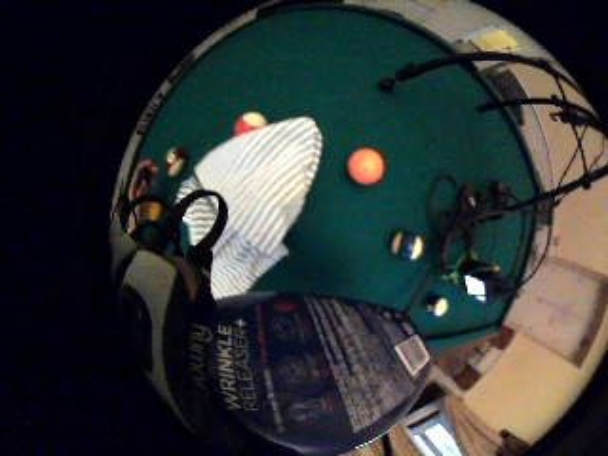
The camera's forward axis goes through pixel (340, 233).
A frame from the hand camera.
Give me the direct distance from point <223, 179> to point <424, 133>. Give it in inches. 16.1
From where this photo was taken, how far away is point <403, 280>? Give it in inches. 11.7
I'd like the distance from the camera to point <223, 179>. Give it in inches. 6.5
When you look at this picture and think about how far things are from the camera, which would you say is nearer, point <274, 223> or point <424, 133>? point <274, 223>
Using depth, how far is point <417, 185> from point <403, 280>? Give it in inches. 8.2
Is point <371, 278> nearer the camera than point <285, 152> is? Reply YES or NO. NO
